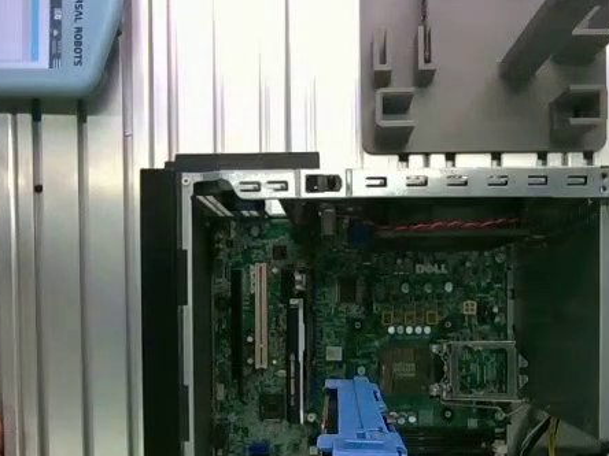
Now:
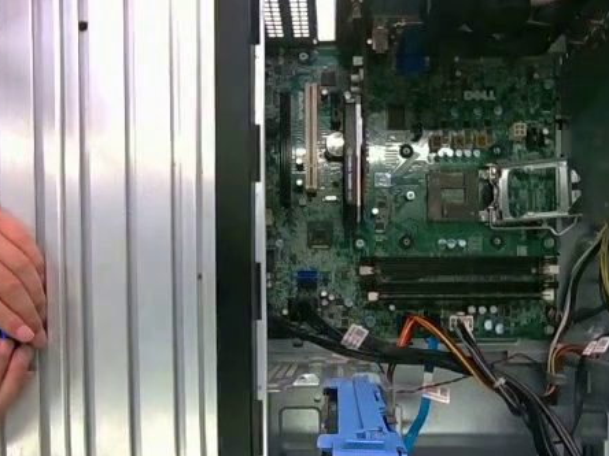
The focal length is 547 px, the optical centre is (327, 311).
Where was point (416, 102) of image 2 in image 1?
[367, 275]
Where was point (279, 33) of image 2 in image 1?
[228, 214]
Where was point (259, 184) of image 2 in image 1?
[189, 442]
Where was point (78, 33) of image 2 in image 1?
[34, 196]
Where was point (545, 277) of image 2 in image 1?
[493, 455]
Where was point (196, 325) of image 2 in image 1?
out of view
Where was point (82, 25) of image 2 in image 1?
[38, 188]
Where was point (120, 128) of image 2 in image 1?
[75, 293]
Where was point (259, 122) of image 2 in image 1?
[188, 382]
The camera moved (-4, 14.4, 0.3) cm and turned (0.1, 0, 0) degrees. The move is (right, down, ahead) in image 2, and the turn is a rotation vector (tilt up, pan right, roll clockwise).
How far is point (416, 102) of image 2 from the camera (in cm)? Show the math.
Match in image 1: (367, 275)
Lens distortion: small
Without the rotation = (367, 275) rotated by (-0.1, 0, 0) degrees = (367, 276)
Parallax in y = 276 − 102 = 174 px
Pixels from centre = 276 − 311 = -35 px
Depth = (focal length × move down − pixels from centre × move ahead) ÷ parallax = (547 × 14.4 − (-35) × 0.3) ÷ 174 = (7876.8 − (-10.5)) ÷ 174 = 7887.3 ÷ 174 = 45.3 cm
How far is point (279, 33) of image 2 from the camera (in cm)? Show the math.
Match in image 1: (228, 214)
Lens distortion: small
Without the rotation = (228, 214) rotated by (-0.1, 0, 0) degrees = (228, 215)
Parallax in y = 215 − 33 = 182 px
Pixels from centre = 215 − 311 = -96 px
Depth = (focal length × move down − pixels from centre × move ahead) ÷ parallax = (547 × 14.4 − (-96) × 0.3) ÷ 182 = (7876.8 − (-28.8)) ÷ 182 = 7905.6 ÷ 182 = 43.4 cm
